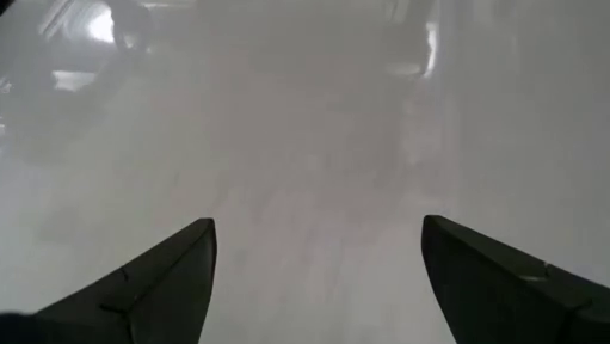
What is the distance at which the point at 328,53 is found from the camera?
0.263 m

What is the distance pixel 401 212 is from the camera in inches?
7.84

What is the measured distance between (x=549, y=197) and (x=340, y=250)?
0.111 m

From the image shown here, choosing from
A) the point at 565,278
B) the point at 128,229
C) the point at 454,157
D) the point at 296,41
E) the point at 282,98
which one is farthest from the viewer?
the point at 296,41

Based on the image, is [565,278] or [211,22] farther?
[211,22]

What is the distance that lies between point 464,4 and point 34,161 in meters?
0.307

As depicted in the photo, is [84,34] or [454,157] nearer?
[454,157]

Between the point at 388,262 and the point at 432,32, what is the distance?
0.558ft

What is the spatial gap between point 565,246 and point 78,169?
0.843ft

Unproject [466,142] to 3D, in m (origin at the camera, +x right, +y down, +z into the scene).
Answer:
(0.090, -0.016, 0.221)

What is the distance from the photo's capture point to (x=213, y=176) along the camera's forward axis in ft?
0.696

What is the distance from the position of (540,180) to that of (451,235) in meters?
0.145

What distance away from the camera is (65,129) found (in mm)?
231

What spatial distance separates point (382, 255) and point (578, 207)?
0.336 ft

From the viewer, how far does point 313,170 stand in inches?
8.39

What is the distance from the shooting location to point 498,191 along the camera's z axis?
0.671ft

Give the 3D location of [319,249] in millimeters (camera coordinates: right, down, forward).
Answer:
(7, 37, 189)

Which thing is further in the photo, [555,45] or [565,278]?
[555,45]

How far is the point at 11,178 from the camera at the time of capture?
0.213 metres

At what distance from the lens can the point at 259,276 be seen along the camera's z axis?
0.597 feet

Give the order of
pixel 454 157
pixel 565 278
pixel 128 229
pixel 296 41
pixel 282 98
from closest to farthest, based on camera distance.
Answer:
pixel 565 278 → pixel 128 229 → pixel 454 157 → pixel 282 98 → pixel 296 41

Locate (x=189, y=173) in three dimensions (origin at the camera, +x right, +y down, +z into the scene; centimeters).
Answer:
(-6.4, 0.1, 21.3)

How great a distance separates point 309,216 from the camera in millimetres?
198
